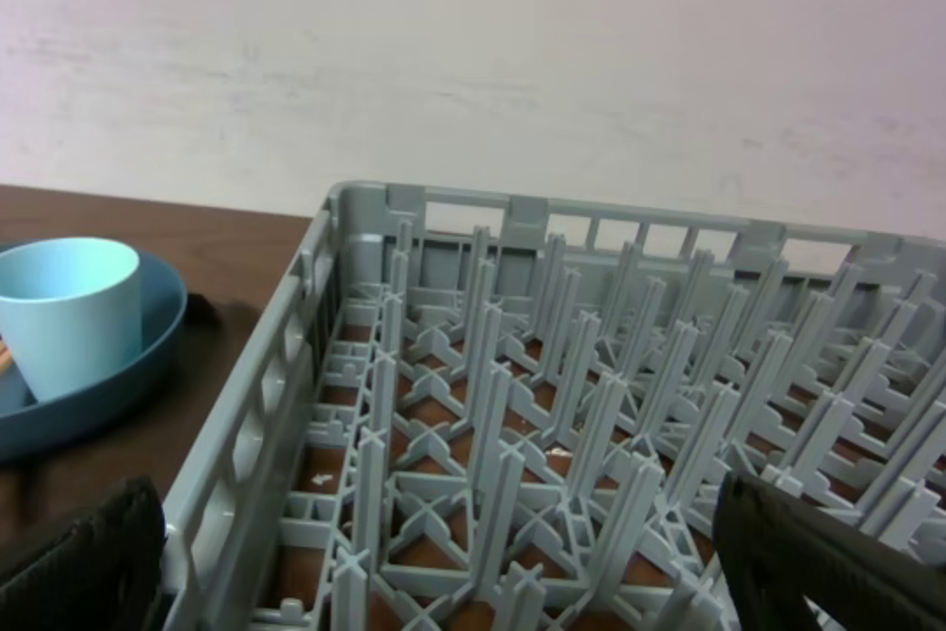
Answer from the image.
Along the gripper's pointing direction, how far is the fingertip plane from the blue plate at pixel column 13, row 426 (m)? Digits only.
0.15
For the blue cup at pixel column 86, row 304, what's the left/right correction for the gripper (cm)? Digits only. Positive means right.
-17
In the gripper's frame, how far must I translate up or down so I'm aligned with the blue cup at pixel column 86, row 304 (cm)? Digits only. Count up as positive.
-4
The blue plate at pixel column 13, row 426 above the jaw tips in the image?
yes
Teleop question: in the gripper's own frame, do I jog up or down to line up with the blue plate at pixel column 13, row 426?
down
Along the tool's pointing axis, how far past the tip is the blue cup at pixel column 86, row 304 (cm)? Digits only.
18
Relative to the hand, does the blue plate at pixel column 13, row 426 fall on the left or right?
left
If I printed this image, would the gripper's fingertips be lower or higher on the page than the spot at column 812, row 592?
higher
